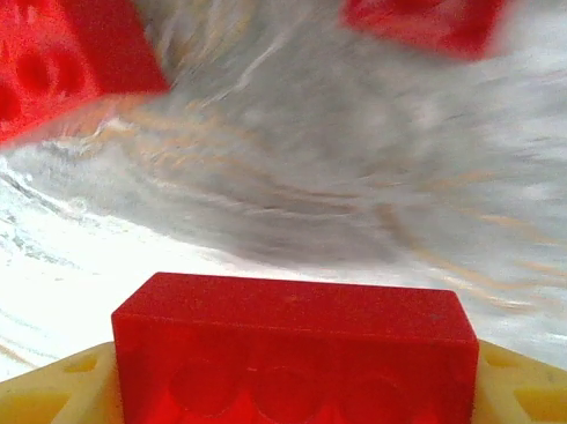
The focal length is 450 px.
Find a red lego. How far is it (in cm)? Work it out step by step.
Location: (250, 374)
Endpoints: (118, 366), (473, 388)
Size in pixels = √((473 - 118)² + (388 - 366)²) = 356 px
Real size ≈ 6.0 cm
Depth = focal length × real size / size in pixels = 450 × 6.0 / 356 = 7.6 cm
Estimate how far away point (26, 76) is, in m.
0.09
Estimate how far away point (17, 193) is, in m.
0.13
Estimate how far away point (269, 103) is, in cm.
12.0
